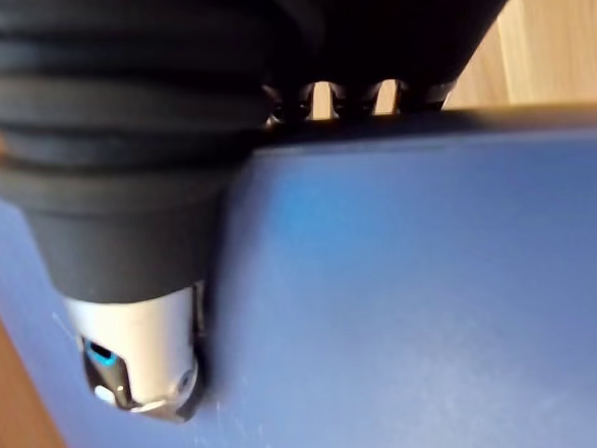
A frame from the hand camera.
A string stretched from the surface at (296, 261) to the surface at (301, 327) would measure 0.016 metres.
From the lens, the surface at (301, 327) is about 0.068 metres away.
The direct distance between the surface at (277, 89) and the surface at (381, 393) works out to 0.074 metres.
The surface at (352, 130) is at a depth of 0.057 metres.
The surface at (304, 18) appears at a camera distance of 0.053 metres.
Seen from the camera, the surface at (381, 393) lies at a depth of 0.067 metres.
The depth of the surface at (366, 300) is 0.060 metres.
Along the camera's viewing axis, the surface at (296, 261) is 0.064 metres out.
